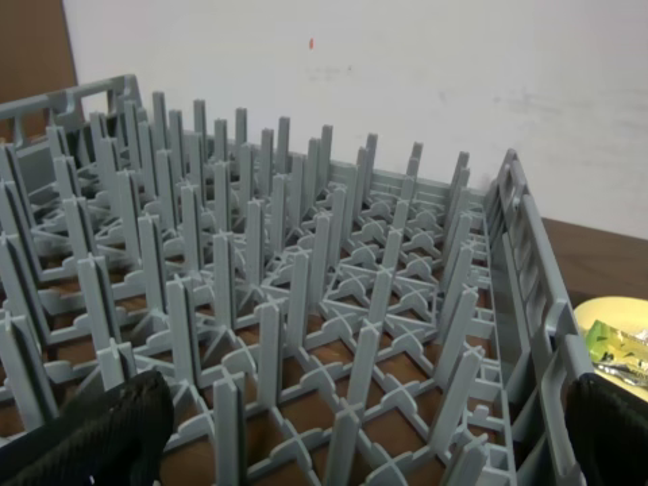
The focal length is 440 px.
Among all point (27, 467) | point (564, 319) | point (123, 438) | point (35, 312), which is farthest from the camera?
point (35, 312)

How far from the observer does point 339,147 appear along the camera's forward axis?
60.8 cm

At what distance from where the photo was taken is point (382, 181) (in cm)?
55.8

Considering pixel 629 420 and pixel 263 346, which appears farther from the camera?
pixel 263 346

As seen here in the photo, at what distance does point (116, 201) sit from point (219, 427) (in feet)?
1.00

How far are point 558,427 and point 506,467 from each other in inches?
2.31

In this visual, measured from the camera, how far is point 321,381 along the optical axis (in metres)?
0.29

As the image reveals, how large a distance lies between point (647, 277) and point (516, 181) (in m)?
0.21

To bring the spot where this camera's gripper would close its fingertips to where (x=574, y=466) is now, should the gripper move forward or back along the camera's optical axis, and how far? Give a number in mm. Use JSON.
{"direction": "forward", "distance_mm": 88}

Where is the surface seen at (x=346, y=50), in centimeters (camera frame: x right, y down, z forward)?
(2.9, -24.1, 54.7)

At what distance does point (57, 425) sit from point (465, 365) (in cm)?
19.3

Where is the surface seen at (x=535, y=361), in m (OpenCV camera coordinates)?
(0.127, 0.071, 0.252)

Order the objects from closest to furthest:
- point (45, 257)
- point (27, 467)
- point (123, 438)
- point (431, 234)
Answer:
1. point (27, 467)
2. point (123, 438)
3. point (45, 257)
4. point (431, 234)

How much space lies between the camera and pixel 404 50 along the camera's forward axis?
1.729 feet

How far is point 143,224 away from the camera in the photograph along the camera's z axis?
29.2 centimetres

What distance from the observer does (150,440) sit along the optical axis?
90 millimetres

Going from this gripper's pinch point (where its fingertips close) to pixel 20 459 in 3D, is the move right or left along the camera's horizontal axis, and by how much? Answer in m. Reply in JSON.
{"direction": "left", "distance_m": 0.049}

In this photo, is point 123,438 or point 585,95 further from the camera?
point 585,95

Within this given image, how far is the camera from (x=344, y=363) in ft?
1.03

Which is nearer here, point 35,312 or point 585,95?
point 35,312

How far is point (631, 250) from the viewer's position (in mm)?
518

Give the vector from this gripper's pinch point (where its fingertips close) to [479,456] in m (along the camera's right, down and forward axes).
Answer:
(0.065, 0.067, 0.104)

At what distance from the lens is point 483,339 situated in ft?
1.15

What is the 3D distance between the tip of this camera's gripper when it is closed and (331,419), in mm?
196

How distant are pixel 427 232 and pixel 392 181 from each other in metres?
0.11

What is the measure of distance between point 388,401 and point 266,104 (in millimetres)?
456

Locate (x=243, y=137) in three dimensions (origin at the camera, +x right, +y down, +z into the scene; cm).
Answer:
(-9.9, -13.2, 55.9)
